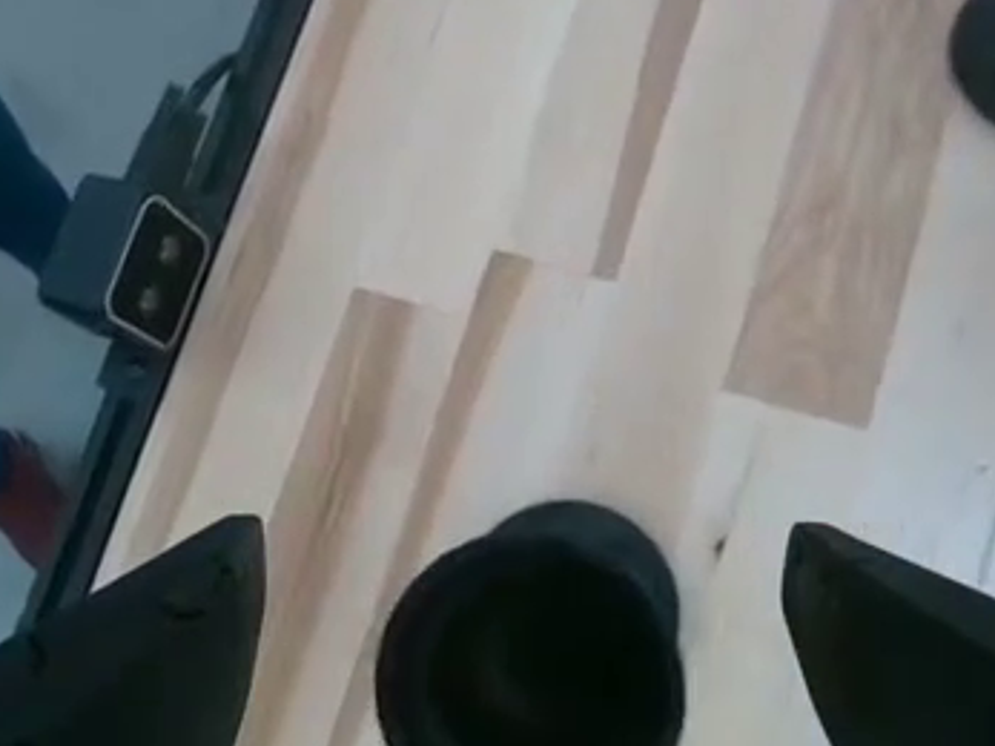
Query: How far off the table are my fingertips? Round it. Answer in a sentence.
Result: The tool tip's height over the table is 20 cm.
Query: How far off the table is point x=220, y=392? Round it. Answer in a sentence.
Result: Point x=220, y=392 is 0 cm above the table.
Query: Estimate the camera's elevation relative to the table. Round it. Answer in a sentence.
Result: The camera is 31 cm above the table.
